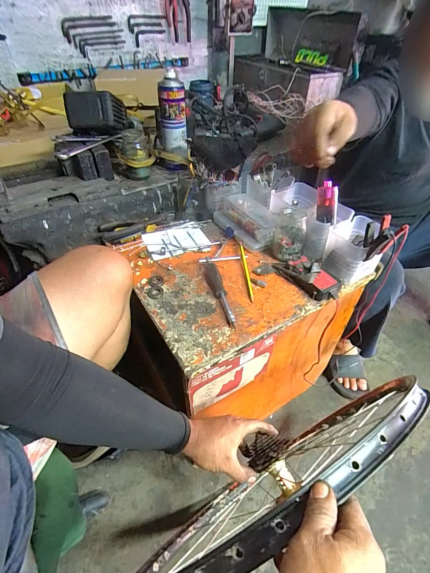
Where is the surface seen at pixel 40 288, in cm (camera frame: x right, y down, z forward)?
(-26.3, 0.3, 45.7)

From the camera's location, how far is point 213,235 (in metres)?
0.745

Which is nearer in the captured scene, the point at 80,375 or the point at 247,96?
the point at 80,375

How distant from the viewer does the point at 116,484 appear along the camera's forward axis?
0.764m

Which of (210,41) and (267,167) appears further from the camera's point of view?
(210,41)

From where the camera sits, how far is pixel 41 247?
672mm

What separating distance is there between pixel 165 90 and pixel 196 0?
2.496 ft

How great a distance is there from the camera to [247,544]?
0.955ft

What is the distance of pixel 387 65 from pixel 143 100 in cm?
70.1

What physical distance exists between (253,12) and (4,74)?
3.002ft

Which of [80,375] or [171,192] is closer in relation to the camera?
[80,375]

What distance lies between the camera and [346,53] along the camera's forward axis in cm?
120.2

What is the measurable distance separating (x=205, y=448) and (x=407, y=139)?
0.845m

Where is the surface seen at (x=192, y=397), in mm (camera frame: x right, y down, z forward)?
(-40, 196, 537)

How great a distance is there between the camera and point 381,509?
0.734m

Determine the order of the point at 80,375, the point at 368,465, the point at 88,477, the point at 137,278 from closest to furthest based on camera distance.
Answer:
1. the point at 368,465
2. the point at 80,375
3. the point at 137,278
4. the point at 88,477

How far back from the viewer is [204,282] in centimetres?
61.4

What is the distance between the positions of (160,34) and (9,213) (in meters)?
0.964

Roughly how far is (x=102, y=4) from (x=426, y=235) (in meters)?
1.294

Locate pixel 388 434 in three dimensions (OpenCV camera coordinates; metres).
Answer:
(0.193, 0.164, 0.334)

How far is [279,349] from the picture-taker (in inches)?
24.83

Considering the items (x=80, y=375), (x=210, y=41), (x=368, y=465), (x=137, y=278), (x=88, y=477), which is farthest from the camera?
(x=210, y=41)

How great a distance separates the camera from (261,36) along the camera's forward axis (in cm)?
129.9
